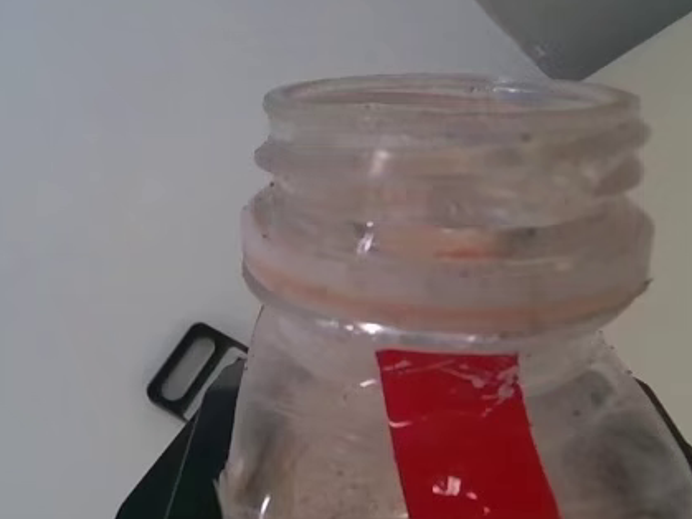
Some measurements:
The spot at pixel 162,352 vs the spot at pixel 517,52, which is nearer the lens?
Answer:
spot at pixel 162,352
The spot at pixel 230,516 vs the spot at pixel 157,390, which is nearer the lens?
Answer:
spot at pixel 230,516
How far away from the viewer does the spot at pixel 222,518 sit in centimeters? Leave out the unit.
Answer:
6.1
